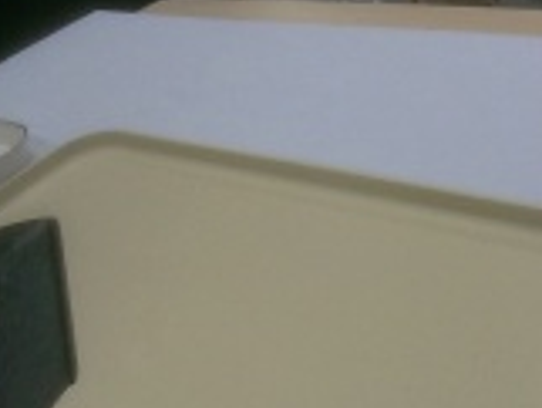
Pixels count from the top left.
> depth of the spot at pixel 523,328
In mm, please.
289
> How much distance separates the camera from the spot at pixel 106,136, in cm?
50.8
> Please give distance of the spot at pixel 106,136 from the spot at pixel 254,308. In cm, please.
21.8
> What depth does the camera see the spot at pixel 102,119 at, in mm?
550
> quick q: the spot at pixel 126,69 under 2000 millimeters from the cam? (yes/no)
Yes.
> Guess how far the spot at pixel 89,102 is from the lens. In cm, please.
57.7
